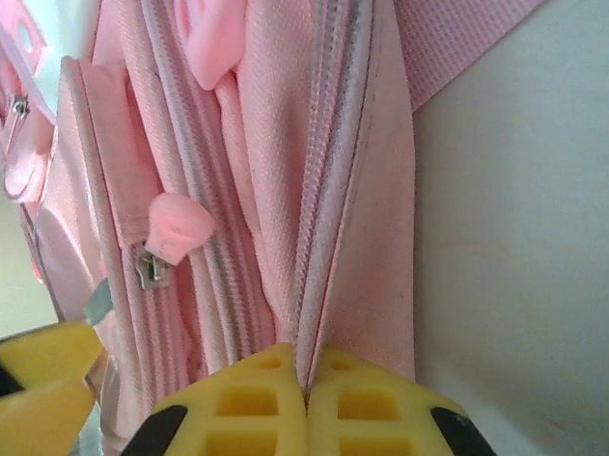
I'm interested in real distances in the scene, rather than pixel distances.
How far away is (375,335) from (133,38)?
0.320ft

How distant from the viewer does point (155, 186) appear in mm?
117

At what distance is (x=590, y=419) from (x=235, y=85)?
103 mm

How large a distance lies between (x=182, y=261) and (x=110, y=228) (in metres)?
0.02

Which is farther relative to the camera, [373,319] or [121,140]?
[121,140]

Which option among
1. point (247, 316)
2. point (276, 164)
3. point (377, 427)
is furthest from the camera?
point (247, 316)

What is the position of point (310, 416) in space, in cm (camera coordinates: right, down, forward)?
(0.1, 3.1, 6.2)

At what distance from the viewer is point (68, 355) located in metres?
0.23

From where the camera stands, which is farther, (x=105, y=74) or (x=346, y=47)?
(x=105, y=74)

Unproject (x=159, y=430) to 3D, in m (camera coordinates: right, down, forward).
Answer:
(-0.022, 0.031, 0.057)

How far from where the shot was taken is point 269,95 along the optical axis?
8.0 centimetres

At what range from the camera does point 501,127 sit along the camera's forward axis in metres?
0.08

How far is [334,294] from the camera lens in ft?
0.25

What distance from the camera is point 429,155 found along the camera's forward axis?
0.09m

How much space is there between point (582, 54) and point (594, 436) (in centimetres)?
7.1

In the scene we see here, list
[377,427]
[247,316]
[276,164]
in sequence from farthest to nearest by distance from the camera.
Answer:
1. [247,316]
2. [276,164]
3. [377,427]

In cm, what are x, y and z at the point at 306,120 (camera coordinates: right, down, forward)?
(0.0, -2.3, 8.2)

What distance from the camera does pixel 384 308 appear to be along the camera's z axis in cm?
9.0

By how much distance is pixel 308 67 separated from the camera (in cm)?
7.8

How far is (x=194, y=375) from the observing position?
0.13 meters

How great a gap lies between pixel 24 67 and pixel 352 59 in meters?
0.21

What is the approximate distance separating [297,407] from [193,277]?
2.32 inches
